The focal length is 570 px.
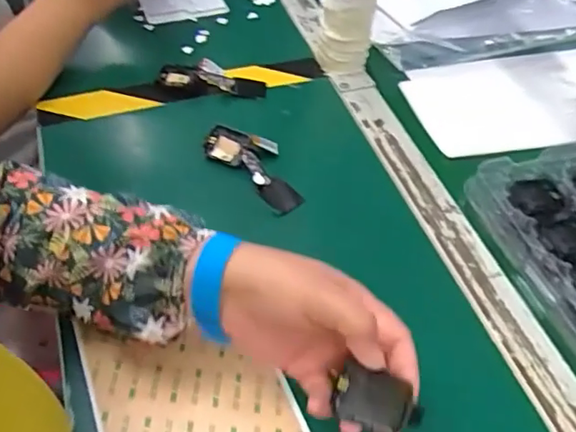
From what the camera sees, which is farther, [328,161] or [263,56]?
[263,56]

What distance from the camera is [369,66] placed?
646mm

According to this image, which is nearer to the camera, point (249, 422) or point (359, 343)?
point (359, 343)

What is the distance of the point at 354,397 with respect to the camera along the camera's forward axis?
311 millimetres

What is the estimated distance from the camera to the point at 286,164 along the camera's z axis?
53.0cm

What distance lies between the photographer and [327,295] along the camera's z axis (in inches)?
11.87

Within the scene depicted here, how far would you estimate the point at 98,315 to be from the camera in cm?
35.3

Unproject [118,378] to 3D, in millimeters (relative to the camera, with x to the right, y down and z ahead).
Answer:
(-115, 110, 389)

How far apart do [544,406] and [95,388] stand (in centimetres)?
30.6

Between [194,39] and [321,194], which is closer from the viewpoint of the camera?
[321,194]

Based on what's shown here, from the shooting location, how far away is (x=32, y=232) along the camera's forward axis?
35.9 cm

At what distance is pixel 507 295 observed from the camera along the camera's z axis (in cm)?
45.1

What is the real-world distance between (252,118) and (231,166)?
7.2cm

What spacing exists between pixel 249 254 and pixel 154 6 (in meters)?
0.487

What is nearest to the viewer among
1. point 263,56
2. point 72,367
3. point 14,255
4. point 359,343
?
point 359,343

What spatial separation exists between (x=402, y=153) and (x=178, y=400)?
31.2cm

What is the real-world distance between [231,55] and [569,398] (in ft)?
1.562

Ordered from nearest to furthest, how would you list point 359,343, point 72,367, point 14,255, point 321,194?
point 359,343, point 14,255, point 72,367, point 321,194

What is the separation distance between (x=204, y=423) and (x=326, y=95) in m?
0.362

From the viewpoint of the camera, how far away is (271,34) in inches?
26.71

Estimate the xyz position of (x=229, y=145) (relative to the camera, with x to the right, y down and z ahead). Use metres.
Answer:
(-0.055, -0.065, 0.528)

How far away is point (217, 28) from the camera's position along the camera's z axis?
0.689 m

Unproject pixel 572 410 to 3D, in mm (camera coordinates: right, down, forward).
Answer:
(196, 134, 392)
